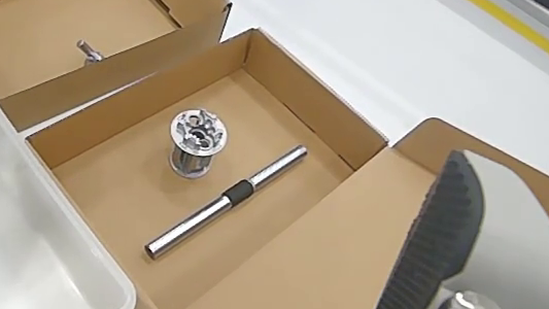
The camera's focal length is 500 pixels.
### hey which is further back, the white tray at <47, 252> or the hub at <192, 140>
the hub

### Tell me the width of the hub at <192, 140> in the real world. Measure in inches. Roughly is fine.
~2 in

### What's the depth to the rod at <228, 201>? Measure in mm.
~501 mm

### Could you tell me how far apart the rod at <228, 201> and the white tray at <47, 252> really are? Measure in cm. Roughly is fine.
~18 cm

